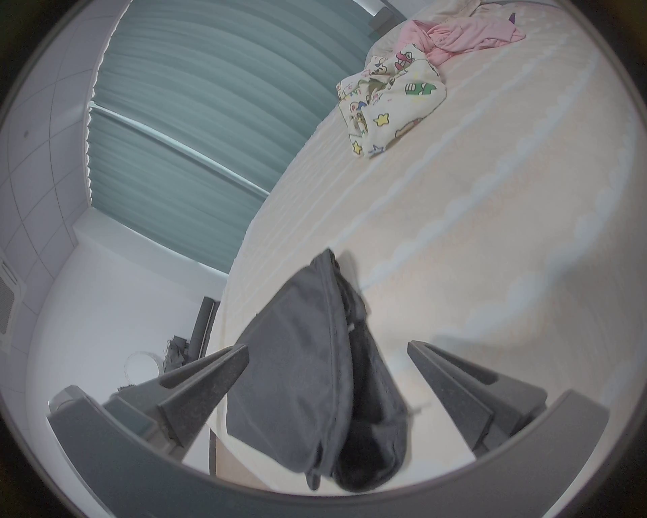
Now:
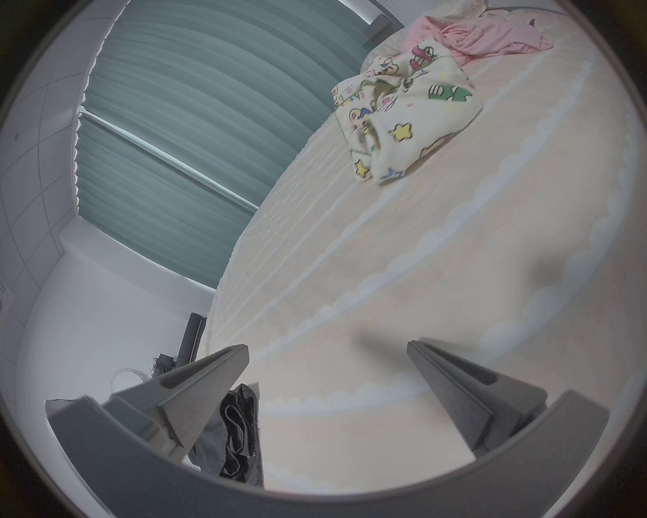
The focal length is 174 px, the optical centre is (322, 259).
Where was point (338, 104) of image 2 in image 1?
[341, 98]
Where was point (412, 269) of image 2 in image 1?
[384, 203]
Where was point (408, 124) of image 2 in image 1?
[387, 114]
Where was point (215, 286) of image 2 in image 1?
[228, 271]
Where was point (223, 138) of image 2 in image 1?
[234, 128]
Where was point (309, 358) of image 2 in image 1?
hidden
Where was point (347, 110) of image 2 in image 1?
[348, 103]
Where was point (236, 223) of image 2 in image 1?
[249, 209]
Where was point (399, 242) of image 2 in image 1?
[378, 190]
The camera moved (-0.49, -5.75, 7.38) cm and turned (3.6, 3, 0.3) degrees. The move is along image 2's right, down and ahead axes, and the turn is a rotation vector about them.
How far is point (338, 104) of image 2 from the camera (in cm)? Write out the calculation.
Same point in image 1: (341, 98)
Lens distortion: too large to triangulate
Depth ≈ 24.2 cm
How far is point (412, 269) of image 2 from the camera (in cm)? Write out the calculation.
Same point in image 1: (384, 203)
Lens distortion: small
With the camera's turn undone = (384, 203) rotated by (-3.6, -3, -0.3) degrees = (373, 215)
Disparity in y = 215 - 269 = -54 px
Pixels from centre = 215 - 259 = -44 px
Depth = (focal length · move down - pixels from centre · move ahead) / disparity = (174 · (-5.75) - (-44) · 7.38) / (-54) = (-1000.5 - (-324.72)) / (-54) = -675.78 / (-54) = 12.5 cm
